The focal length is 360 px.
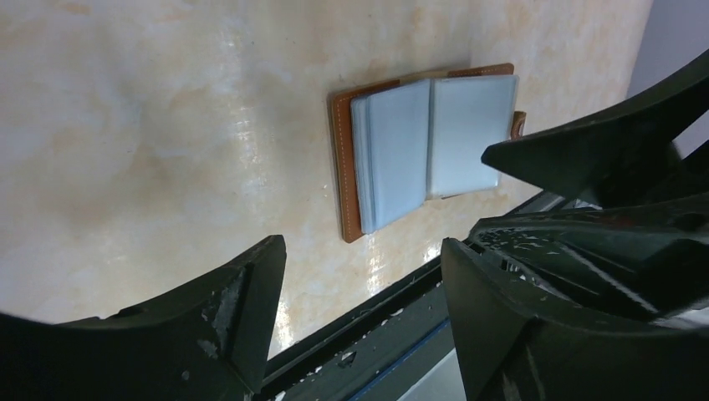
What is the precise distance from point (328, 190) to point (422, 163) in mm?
79

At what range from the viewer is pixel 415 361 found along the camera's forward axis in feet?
1.245

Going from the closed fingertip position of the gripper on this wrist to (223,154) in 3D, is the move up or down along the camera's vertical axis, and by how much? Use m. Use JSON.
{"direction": "up", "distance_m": 0.042}

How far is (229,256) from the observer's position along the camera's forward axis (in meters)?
0.203

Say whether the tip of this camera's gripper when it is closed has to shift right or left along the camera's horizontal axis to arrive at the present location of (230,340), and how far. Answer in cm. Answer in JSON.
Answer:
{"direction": "left", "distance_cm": 3.3}

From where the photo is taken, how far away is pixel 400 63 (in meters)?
0.240

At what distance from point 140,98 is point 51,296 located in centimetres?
9.2

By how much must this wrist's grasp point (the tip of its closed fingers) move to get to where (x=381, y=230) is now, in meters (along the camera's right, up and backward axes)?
(0.017, -0.004, -0.134)

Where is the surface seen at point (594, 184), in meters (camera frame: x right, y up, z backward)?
(0.133, 0.009, -0.204)

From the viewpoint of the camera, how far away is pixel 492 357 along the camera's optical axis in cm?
9.0

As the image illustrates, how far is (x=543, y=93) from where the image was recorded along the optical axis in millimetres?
393

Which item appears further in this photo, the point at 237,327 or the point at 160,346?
the point at 237,327

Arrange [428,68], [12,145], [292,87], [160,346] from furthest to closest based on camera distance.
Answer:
1. [428,68]
2. [292,87]
3. [12,145]
4. [160,346]

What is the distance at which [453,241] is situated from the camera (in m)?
0.134

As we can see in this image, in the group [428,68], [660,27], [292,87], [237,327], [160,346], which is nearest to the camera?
[160,346]

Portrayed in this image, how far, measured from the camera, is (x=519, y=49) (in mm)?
331

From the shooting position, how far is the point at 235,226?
19.9cm

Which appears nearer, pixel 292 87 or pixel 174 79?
pixel 174 79

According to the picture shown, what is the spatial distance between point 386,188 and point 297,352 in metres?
0.139

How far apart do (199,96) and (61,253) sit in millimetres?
88

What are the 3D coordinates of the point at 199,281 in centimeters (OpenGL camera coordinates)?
(-4.3, -2.2, -9.5)

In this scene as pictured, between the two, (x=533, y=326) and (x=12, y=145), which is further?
(x=12, y=145)

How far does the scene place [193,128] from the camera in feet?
0.553

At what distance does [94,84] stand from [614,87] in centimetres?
63.8

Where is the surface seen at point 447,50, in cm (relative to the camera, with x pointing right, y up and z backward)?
(6.5, 11.1, -26.7)

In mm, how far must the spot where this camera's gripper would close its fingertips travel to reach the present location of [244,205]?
82

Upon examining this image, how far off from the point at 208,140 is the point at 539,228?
0.157 m
